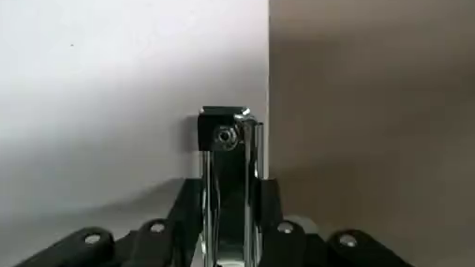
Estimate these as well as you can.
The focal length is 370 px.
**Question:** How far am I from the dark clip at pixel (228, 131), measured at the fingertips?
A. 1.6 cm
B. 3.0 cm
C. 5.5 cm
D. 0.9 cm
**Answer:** B

